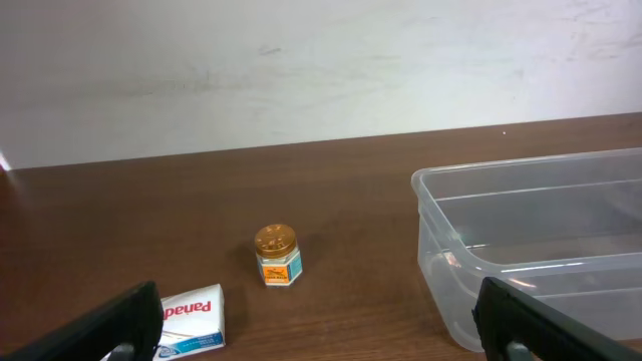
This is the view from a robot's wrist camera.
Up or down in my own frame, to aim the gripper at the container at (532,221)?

down

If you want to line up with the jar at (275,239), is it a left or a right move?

left

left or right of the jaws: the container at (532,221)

right

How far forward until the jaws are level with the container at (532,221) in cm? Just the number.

20.4

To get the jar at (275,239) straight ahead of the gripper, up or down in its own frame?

down

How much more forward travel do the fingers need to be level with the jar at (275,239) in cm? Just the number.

17.4

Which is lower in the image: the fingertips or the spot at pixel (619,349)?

the spot at pixel (619,349)

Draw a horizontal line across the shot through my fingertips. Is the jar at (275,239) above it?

yes

